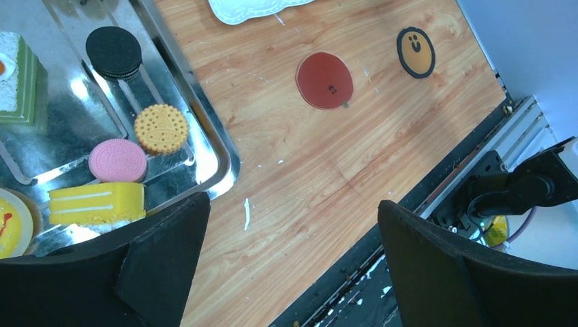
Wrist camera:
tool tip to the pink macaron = 19.9 centimeters
